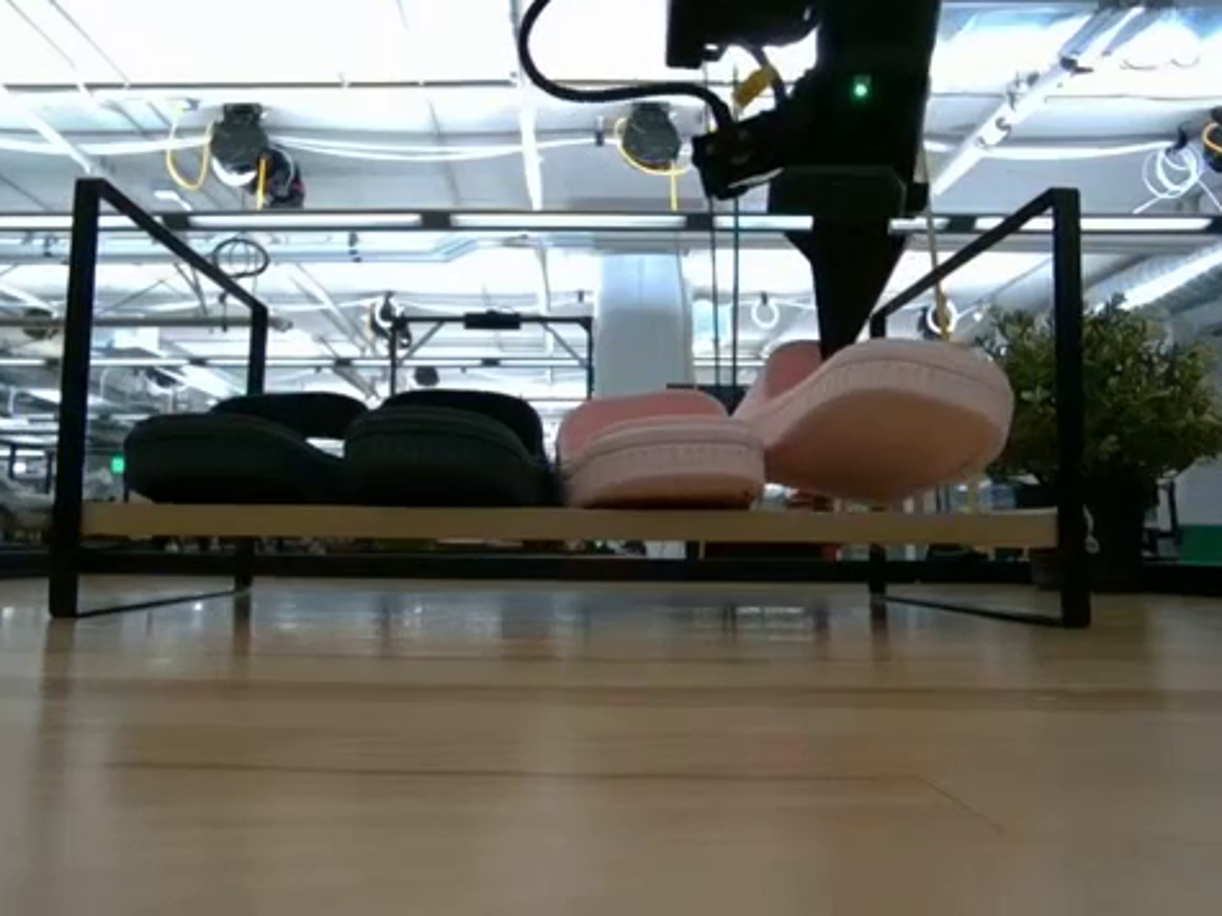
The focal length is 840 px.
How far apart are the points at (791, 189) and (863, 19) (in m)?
0.102
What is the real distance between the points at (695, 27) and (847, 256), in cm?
13.6
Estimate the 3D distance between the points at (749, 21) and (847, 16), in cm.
4.5
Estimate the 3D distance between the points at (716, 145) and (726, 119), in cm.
1.3
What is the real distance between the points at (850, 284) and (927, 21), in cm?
12.4
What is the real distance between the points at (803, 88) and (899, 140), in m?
0.053
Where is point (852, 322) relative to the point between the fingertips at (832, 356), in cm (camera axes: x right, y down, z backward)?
0.5, -1.6, 1.8
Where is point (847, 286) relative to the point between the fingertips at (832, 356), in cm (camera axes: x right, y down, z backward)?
0.0, -3.3, 2.5
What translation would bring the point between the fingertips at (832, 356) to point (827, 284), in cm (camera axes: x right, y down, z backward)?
-1.0, -3.5, 2.2
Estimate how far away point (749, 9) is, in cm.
39.8
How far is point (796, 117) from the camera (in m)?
0.414
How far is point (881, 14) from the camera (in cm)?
38.8
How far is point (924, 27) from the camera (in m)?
0.392
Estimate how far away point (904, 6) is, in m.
0.386
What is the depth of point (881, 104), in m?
0.398
